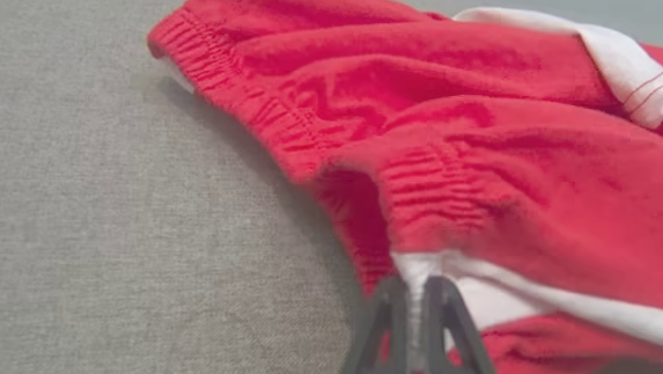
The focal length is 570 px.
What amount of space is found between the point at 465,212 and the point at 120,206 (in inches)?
4.47

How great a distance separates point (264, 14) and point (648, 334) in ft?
0.56

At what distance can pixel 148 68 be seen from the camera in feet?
0.80

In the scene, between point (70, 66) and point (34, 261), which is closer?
point (34, 261)

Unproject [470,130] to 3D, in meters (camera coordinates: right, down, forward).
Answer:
(0.033, -0.014, 0.136)

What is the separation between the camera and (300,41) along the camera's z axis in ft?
0.70

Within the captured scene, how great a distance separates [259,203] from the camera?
193 millimetres

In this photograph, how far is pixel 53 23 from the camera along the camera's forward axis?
261 millimetres

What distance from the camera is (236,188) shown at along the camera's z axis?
0.645 feet

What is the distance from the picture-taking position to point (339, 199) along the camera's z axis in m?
0.15

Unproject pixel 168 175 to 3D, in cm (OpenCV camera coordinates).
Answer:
(-5.2, -0.3, 19.8)

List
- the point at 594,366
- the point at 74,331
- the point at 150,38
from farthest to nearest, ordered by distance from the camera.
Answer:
the point at 150,38 > the point at 74,331 > the point at 594,366

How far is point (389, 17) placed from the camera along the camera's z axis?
0.23 meters

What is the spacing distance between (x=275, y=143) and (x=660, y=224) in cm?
11.6

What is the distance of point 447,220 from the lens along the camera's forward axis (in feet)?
0.39

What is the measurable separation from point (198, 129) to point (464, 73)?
9.8 centimetres

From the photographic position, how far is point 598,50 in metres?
0.22

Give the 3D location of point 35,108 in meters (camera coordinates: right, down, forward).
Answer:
(-0.100, -0.026, 0.216)

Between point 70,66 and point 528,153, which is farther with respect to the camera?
point 70,66

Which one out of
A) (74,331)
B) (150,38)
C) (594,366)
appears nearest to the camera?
(594,366)

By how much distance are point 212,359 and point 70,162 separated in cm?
8.6

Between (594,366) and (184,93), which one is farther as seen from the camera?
(184,93)

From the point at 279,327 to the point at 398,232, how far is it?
0.193ft
